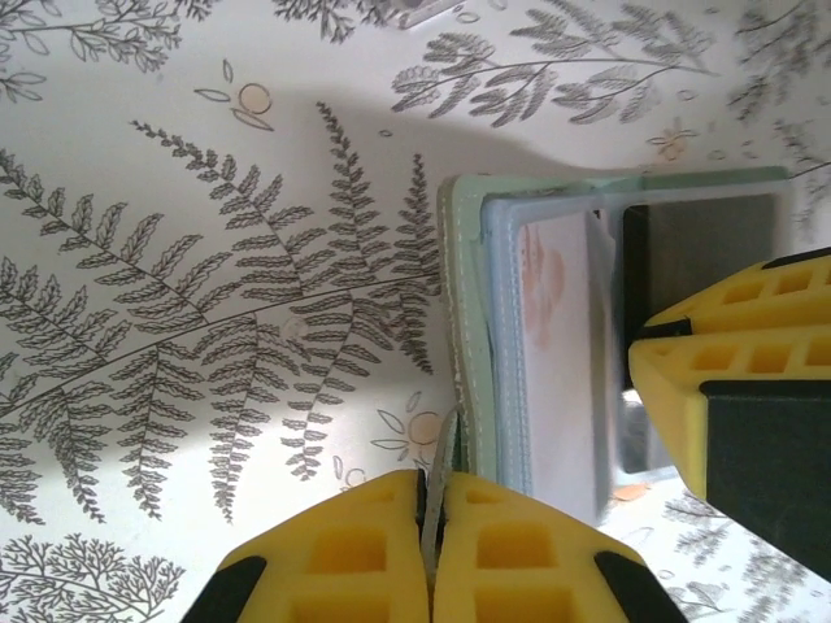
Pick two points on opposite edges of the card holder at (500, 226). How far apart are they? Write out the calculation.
Physical span ≈ 10.3 cm
Edge pixels: (614, 178), (622, 486)
Apparent span = √((622 - 614)² + (486 - 178)²) = 308 px
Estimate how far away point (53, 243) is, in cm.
11.5
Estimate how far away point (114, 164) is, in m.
0.116
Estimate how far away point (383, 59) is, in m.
0.132
